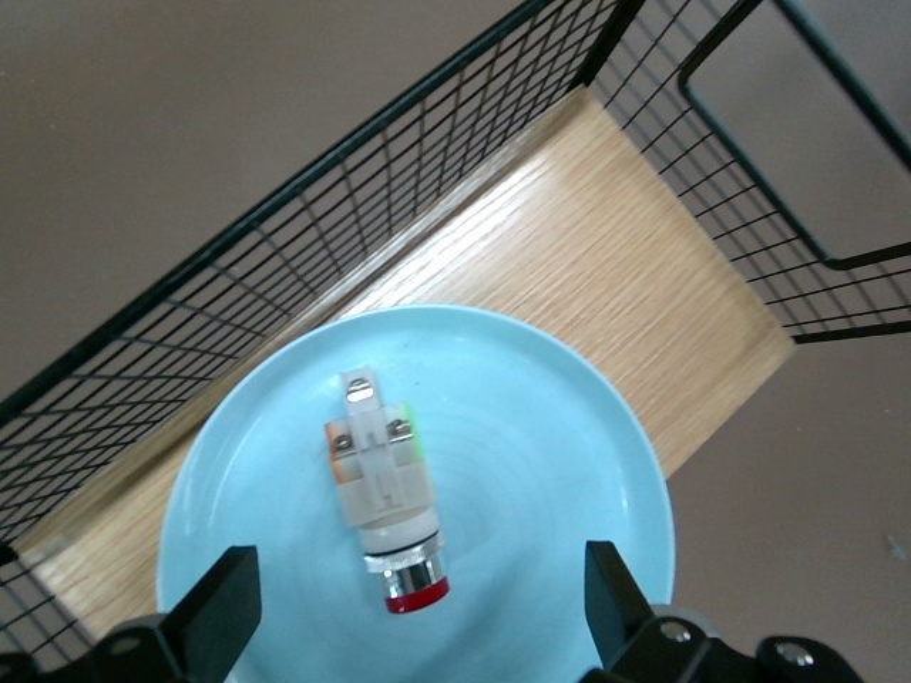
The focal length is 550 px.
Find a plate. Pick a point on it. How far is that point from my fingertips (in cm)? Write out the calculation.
Where the fingertips would meet: pixel (425, 556), depth ≈ 16.4 cm
Plate: pixel (543, 463), depth ≈ 21.9 cm
Ahead = object depth - fingertip depth = 21.9 - 16.4 = 5.5 cm
Right of the fingertips ≈ 4.3 cm
Down from the fingertips ≈ -1.6 cm
Distance = sqrt(ahead^2 + right^2 + down^2) = sqrt(5.5^2 + 4.3^2 + (-1.6)^2) = 7.2 cm
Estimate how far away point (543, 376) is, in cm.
21.8
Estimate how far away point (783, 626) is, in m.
0.410
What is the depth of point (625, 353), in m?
0.231
